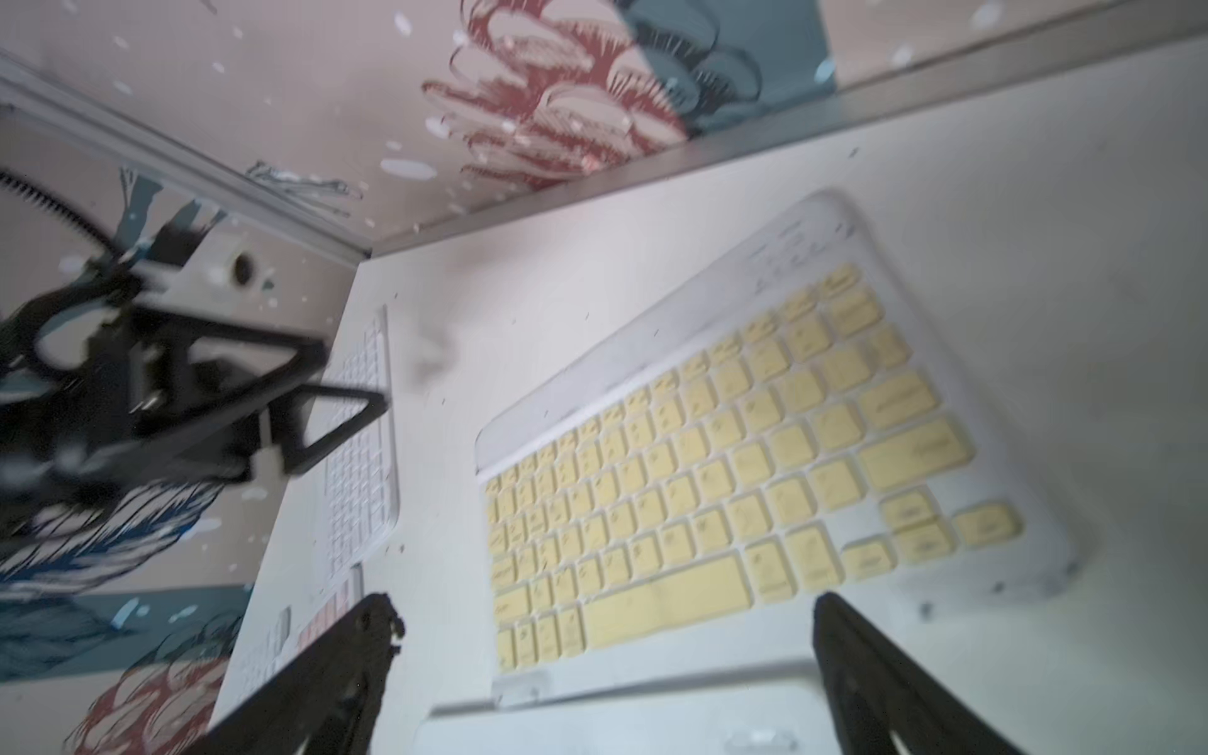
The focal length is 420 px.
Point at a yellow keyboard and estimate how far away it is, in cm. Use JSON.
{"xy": [660, 520], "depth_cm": 18.8}
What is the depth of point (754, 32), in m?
0.208
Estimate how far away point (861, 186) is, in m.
0.177
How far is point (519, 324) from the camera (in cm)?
30.4
